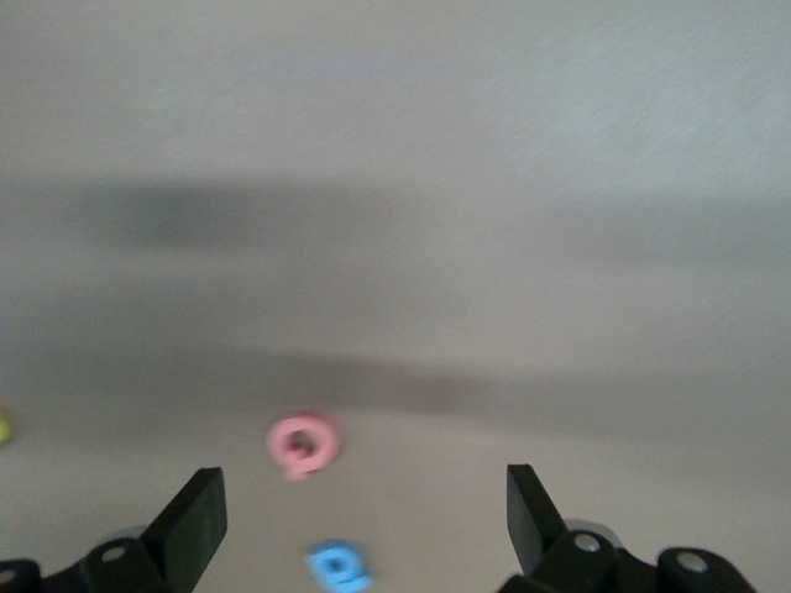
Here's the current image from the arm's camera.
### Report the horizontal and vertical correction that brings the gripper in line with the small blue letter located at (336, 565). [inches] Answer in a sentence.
Shift it 0.9 inches left and 4.2 inches down.

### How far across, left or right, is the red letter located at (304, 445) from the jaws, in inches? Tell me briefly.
Roughly 1.5 inches left.

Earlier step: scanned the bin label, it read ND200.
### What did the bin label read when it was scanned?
ND200

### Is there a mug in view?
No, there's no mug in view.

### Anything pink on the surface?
Yes, one pink piece

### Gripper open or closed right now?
The gripper is open, with its fingers spread well apart.

